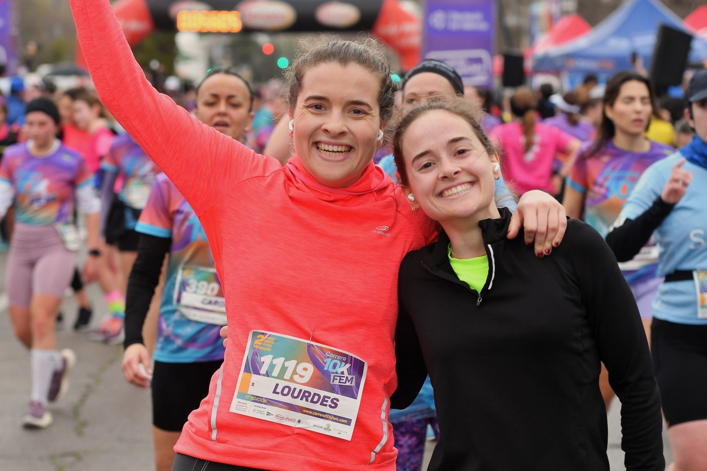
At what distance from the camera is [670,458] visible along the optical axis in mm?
5395

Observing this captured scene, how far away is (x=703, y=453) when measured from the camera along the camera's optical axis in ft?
11.7

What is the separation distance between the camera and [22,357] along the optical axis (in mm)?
8164

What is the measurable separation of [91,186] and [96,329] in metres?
2.26

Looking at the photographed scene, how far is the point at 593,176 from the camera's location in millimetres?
5621

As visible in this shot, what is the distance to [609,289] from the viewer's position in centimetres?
228

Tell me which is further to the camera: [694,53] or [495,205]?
[694,53]

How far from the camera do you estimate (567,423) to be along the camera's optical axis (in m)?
2.23

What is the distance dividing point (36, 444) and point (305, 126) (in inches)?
165

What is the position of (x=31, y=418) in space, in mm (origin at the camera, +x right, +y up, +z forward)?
(-2187, -1240, 6164)

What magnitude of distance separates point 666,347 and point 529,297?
72.7 inches

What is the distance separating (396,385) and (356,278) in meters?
0.34

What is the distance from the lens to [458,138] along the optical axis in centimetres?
246

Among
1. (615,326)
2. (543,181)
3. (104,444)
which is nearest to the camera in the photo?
(615,326)

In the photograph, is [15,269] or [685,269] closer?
[685,269]

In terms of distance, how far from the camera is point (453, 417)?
2.30 m

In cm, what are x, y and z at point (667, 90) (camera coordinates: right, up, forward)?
(382, 177, 1105)

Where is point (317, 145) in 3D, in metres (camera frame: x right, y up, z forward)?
(-0.10, 0.25, 2.52)

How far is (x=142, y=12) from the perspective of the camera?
24359 mm

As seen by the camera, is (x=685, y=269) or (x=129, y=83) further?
(x=685, y=269)

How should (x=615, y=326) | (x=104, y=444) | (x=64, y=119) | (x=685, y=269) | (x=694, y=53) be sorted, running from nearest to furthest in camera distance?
(x=615, y=326), (x=685, y=269), (x=104, y=444), (x=64, y=119), (x=694, y=53)

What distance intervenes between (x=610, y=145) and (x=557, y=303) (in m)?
3.60

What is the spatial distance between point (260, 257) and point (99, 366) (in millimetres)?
5957
